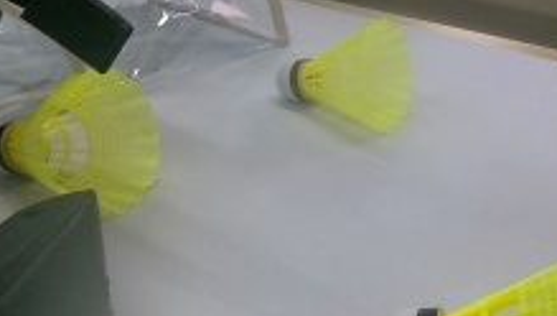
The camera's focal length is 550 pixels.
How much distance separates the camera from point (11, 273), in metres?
0.063
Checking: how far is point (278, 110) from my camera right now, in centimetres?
34.7
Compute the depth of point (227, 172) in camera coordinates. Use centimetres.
28.4
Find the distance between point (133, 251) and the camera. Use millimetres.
229
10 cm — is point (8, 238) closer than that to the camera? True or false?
true
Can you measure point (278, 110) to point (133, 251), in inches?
5.8
